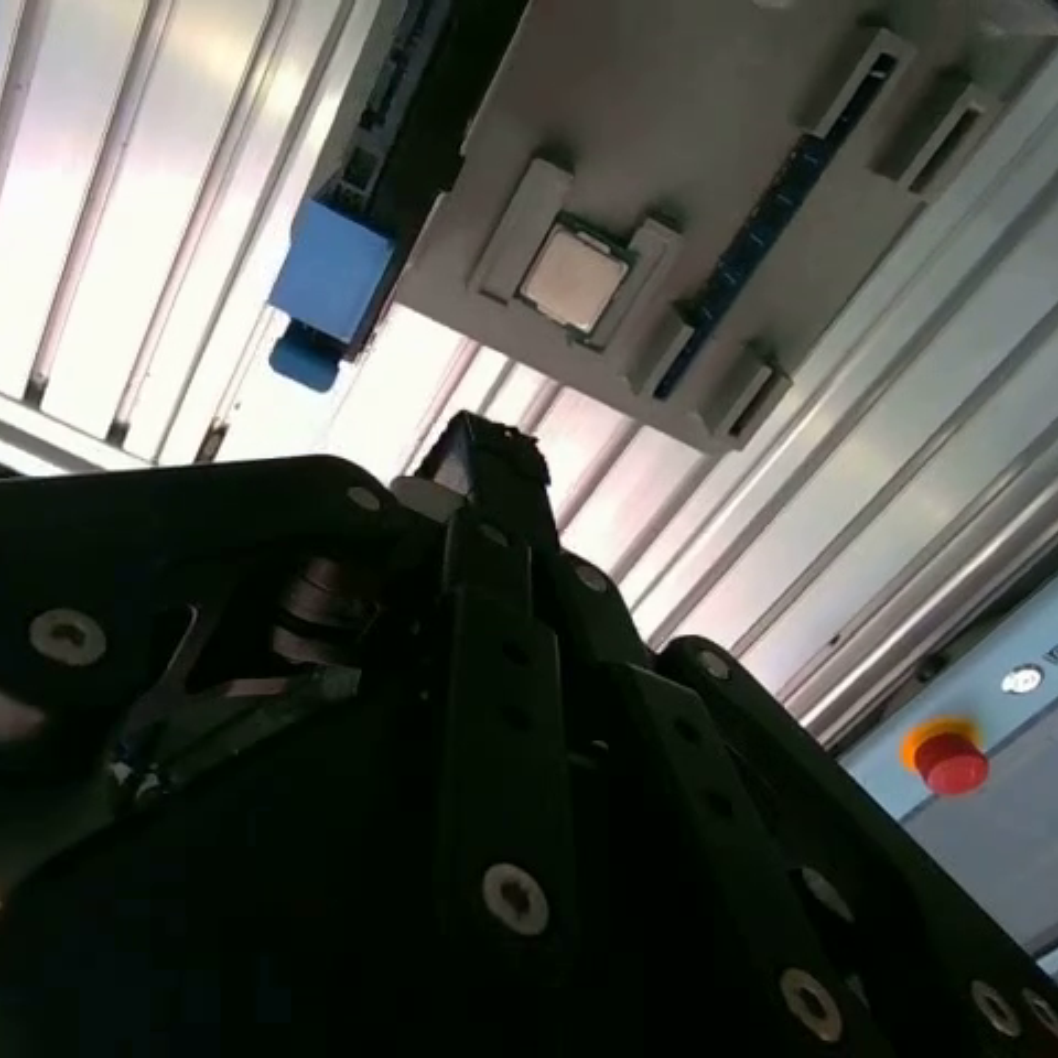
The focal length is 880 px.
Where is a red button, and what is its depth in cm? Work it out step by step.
Position in the image: (953, 765)
Edge pixels: (925, 740), (975, 790)
Apparent span = sqrt((975 - 925)**2 + (790 - 740)**2) = 71 px
Real span ~ 3.1 cm
Distance from the camera = focal length * real span / apparent span = 880 * 3.1 / 71 = 38.4 cm
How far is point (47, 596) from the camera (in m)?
0.077
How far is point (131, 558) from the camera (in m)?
0.086
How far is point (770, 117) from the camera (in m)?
0.311
